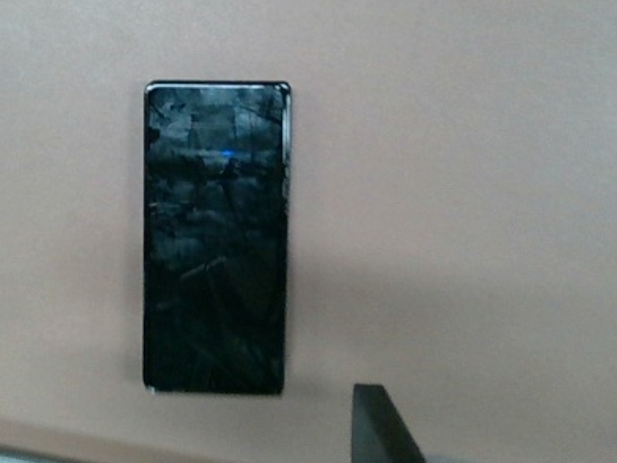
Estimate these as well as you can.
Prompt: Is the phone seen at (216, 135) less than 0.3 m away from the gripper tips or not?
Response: yes

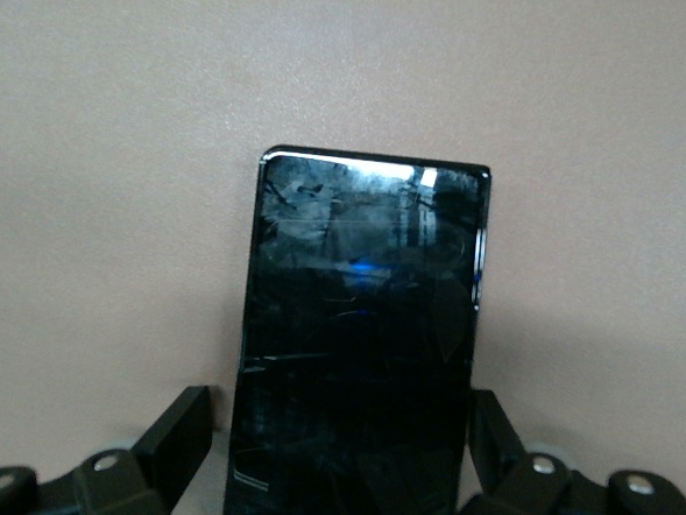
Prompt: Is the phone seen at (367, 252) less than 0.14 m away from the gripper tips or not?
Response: yes

